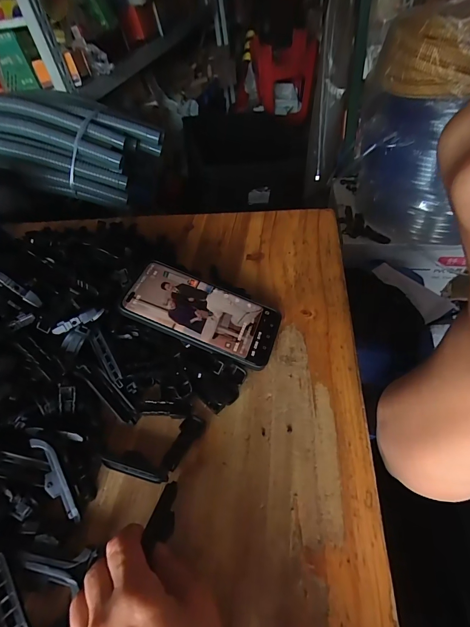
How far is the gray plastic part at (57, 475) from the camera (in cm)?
27.2
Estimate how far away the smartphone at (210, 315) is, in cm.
36.5
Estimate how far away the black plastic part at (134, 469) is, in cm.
28.8
